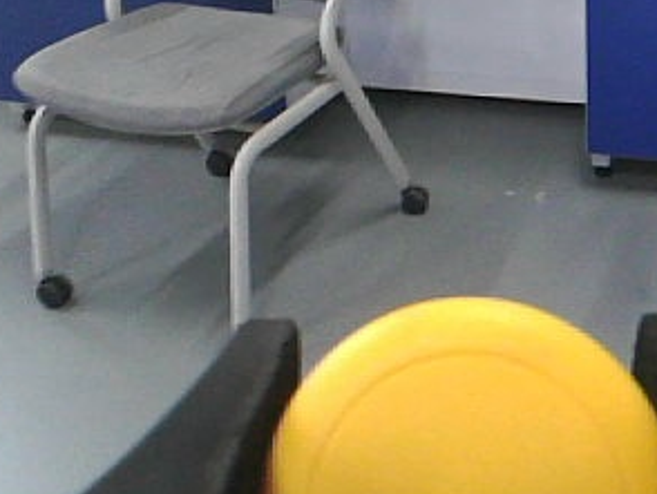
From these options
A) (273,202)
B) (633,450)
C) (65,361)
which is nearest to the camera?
(633,450)

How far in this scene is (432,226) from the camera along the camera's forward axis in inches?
84.96

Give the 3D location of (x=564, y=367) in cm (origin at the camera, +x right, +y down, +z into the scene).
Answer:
(2.1, 1.1, 9.8)

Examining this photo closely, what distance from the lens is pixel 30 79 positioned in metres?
1.94

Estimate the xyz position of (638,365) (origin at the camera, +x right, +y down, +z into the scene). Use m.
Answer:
(0.031, 0.012, 0.110)

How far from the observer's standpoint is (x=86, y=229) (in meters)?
2.32

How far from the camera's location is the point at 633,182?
221.0cm

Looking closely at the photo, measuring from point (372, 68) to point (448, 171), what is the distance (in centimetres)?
47.9

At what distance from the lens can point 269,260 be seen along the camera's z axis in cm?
212.9

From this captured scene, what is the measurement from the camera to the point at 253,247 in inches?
85.70

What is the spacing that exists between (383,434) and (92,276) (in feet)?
6.91

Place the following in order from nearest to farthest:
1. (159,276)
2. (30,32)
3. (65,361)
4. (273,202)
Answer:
(65,361) → (159,276) → (273,202) → (30,32)

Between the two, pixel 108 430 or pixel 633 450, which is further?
pixel 108 430

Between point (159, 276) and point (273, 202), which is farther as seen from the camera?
point (273, 202)

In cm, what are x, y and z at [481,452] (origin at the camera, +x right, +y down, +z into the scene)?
(1.3, 1.7, 9.4)

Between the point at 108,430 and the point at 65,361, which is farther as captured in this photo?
the point at 65,361

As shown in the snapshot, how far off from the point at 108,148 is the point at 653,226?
4.166 ft

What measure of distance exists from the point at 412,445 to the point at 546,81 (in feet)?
8.28

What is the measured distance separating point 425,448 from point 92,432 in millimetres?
1730

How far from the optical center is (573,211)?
2.15m

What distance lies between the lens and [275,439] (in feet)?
0.34

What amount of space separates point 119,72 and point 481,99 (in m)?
1.03

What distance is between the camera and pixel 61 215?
7.800 ft
